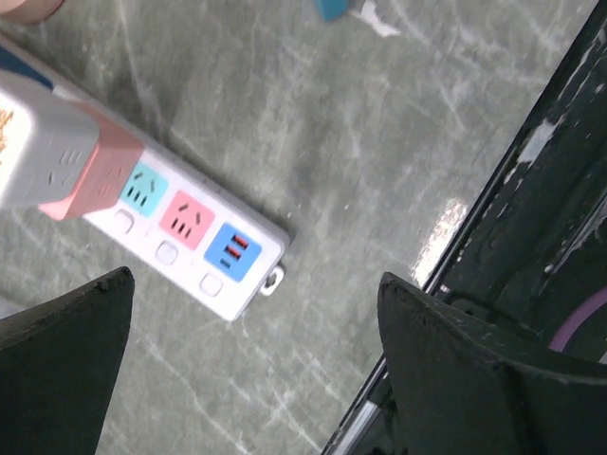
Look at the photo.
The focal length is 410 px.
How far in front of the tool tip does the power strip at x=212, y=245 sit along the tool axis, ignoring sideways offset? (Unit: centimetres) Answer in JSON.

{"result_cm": 10.2}

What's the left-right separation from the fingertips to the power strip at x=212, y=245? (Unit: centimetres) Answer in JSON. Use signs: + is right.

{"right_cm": -3.9}

